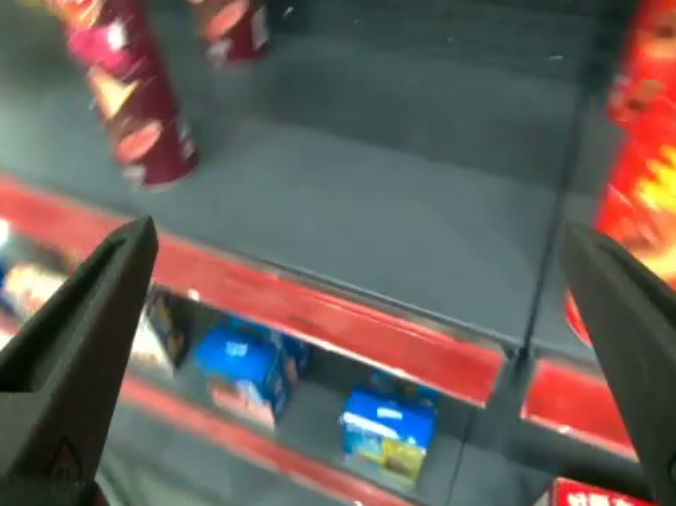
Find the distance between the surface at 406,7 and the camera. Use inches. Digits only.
19.4

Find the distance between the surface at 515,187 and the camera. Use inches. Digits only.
15.5

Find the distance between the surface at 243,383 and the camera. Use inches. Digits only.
24.8

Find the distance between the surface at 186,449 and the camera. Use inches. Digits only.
41.3

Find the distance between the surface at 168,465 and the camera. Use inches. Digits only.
40.7

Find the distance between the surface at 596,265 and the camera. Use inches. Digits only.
4.2

